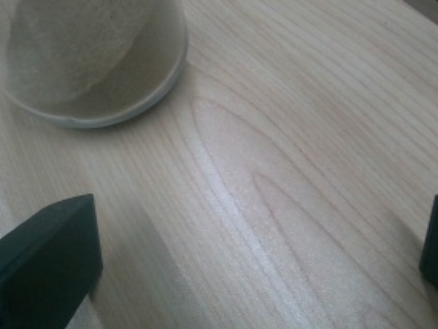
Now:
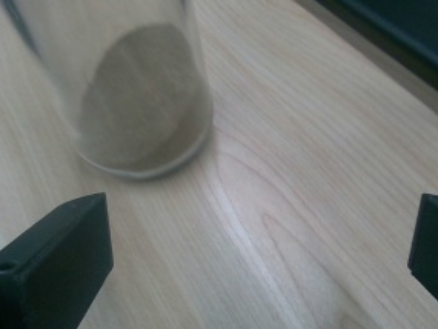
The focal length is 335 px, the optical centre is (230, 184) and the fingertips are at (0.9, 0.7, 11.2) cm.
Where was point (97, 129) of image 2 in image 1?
[28, 61]
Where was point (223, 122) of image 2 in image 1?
[202, 60]
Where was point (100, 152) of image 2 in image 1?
[31, 92]
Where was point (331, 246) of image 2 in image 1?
[345, 214]
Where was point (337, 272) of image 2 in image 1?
[354, 248]
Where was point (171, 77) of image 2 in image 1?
out of view
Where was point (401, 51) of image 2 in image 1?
out of view
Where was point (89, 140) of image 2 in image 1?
[18, 76]
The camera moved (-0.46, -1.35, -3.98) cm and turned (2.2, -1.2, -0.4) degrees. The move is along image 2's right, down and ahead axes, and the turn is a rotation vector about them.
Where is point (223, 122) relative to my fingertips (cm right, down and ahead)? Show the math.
Match in image 1: (202, 60)
Lens distortion: small
With the camera's turn undone = (202, 60) rotated by (-2.2, 1.2, 0.4) degrees = (210, 74)
Disparity in y = 74 - 122 = -48 px
Pixels from centre = 74 - 184 = -110 px
Depth = (focal length * move down - pixels from centre * move ahead) / disparity = (335 * (-1.35) - (-110) * (-3.98)) / (-48) = (-452.25 - 437.8) / (-48) = -890.05 / (-48) = 18.5 cm
Right of the camera = (x - centre x) * depth / focal length = (223 - 230) * 18.5 / 335 = -0.4 cm
Down from the camera = (y - centre y) * depth / focal length = (122 - 184) * 18.5 / 335 = -3.4 cm
From the fingertips = (right, down, depth) - fingertips = (-0.4, -3.4, 18.5) - (0.9, 0.7, 11.2) = (-1.3, -4.1, 7.3) cm
If I closed now, would that point be between the fingertips? no
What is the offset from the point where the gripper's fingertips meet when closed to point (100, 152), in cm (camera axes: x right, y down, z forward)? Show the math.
Match in image 1: (31, 92)
Lens distortion: small
With the camera's turn undone = (31, 92) rotated by (-2.2, 1.2, 0.4) degrees = (43, 105)
Disparity in x = 43 - 100 = -57 px
Pixels from centre = 43 - 230 = -187 px
Depth = (focal length * move right - pixels from centre * move ahead) / disparity = (335 * (-0.46) - (-187) * (-3.98)) / (-57) = (-154.1 - 744.26) / (-57) = -898.36 / (-57) = 15.8 cm
Right of the camera = (x - centre x) * depth / focal length = (100 - 230) * 15.8 / 335 = -6.1 cm
Down from the camera = (y - centre y) * depth / focal length = (152 - 184) * 15.8 / 335 = -1.5 cm
From the fingertips = (right, down, depth) - fingertips = (-6.1, -1.5, 15.8) - (0.9, 0.7, 11.2) = (-7.0, -2.2, 4.6) cm
If I closed now, would that point be between the fingertips? no
